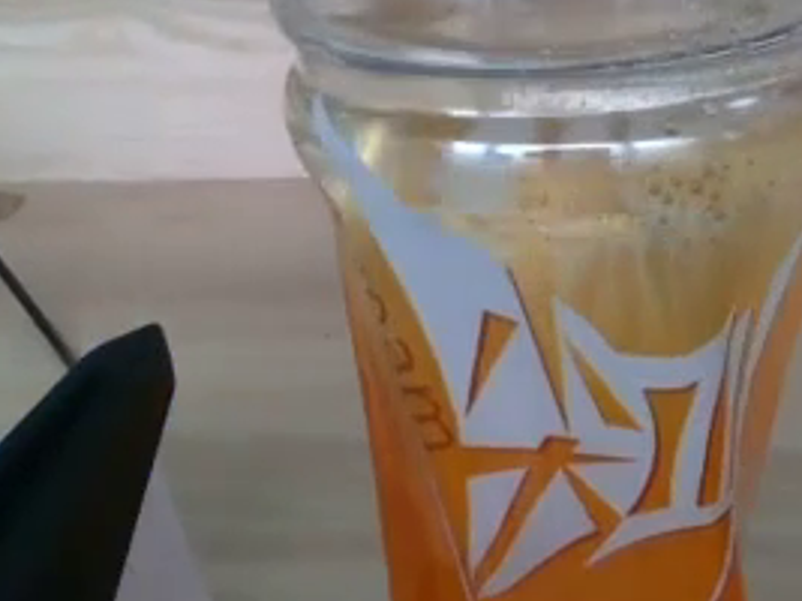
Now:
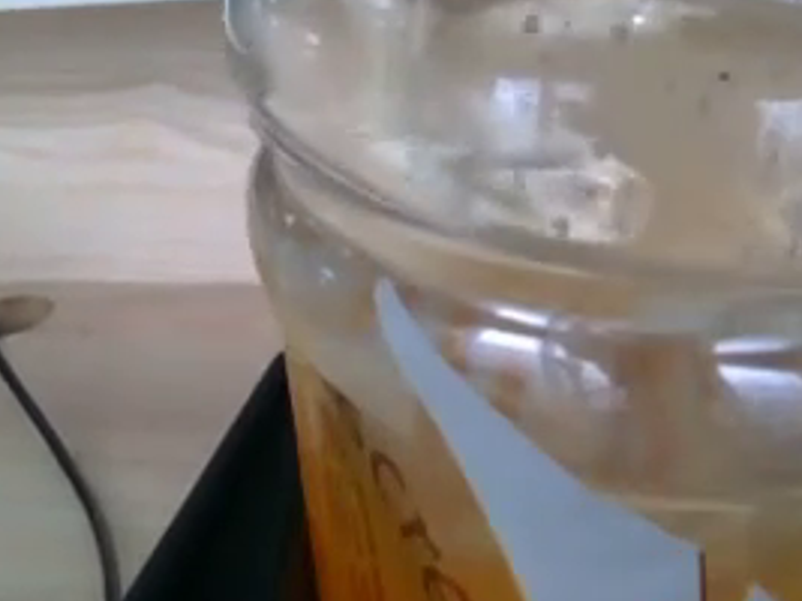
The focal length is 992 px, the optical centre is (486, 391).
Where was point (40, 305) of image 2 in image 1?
[10, 200]
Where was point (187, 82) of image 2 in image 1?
out of view
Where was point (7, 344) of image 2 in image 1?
out of view
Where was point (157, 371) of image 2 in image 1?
[131, 253]
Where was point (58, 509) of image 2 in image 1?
[37, 365]
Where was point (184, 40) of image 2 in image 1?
out of view
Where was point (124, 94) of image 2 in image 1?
out of view
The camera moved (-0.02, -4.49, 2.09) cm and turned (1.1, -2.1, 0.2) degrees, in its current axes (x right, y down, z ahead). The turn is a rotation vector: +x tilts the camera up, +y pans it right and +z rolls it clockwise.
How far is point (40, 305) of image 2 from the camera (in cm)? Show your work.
Match in image 1: (10, 200)
Lens distortion: small
Corrected for the turn = (10, 200) rotated by (-1.1, 2.1, -0.2) degrees = (55, 224)
Shift in y = 224 - 305 = -81 px
Pixels from centre = 224 - 391 = -167 px
Depth = (focal length × move down - pixels from centre × move ahead) / shift = (992 × (-4.49) - (-167) × 2.09) / (-81) = (-4454.08 - (-349.03)) / (-81) = -4105.05 / (-81) = 50.7 cm
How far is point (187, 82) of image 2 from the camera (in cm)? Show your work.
Match in image 1: out of view, so can't triangulate
Estimated depth ≈ 44.8 cm
